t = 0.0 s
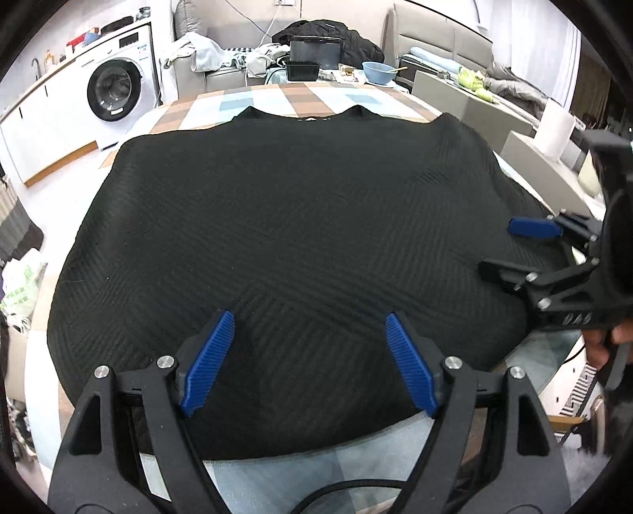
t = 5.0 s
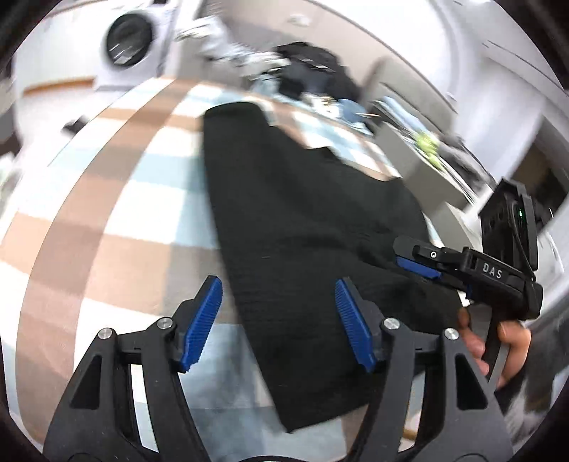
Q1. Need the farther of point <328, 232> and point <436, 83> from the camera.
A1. point <436, 83>

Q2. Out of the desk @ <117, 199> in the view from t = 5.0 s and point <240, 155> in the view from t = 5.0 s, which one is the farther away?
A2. point <240, 155> in the view from t = 5.0 s

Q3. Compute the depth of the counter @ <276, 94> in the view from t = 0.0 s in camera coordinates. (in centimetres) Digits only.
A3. 48.6

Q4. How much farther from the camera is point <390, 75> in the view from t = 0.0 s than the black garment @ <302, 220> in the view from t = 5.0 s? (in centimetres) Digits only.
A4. 90.5

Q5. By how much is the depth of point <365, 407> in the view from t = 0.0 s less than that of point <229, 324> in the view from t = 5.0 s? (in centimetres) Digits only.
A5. 5.8

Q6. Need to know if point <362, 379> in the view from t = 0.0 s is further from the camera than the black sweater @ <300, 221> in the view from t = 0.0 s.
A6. no

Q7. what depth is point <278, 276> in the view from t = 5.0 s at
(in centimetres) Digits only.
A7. 18.9

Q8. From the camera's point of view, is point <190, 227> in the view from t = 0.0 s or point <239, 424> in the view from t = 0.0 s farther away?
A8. point <190, 227> in the view from t = 0.0 s

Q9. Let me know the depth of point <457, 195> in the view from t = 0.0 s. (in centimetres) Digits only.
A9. 22.4

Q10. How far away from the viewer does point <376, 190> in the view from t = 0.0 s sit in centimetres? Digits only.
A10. 21.6

